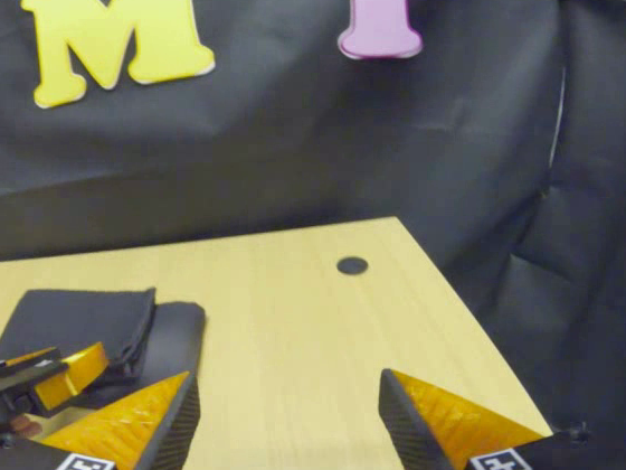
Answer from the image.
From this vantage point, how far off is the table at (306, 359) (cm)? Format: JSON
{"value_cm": 43.7}
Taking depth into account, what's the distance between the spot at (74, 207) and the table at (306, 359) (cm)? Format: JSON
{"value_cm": 55.9}
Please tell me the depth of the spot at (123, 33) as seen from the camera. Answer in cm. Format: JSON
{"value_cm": 45.0}
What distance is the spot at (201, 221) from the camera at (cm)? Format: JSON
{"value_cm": 68.9}
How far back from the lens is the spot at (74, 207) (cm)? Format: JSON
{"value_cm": 60.4}
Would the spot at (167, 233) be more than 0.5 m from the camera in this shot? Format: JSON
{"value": true}
